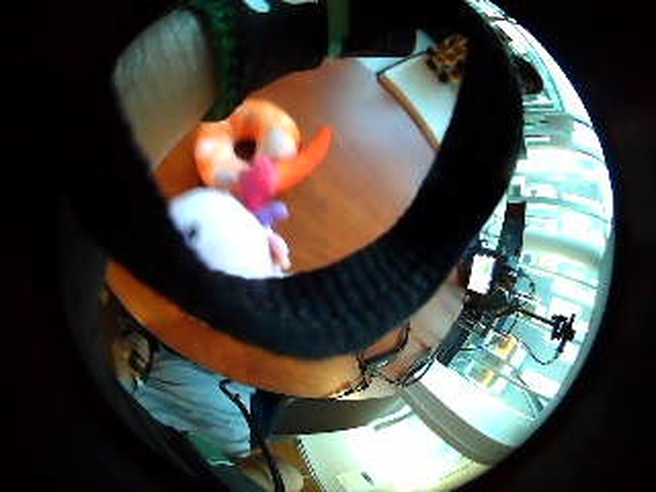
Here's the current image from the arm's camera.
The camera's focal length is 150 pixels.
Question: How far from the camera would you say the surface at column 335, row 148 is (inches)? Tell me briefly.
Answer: Its depth is about 7.5 inches.

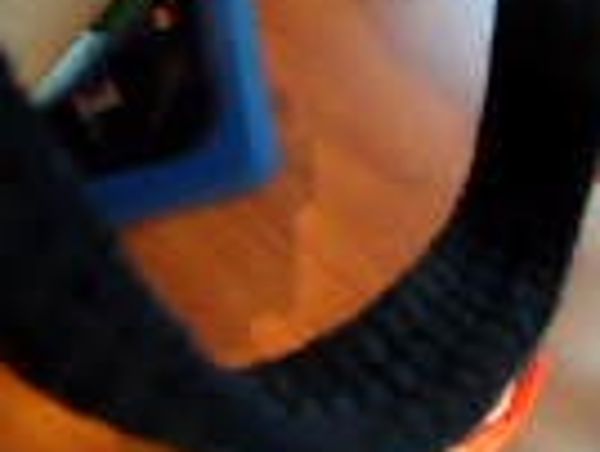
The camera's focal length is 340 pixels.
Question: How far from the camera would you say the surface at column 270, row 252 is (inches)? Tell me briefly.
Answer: Its depth is about 7.7 inches.

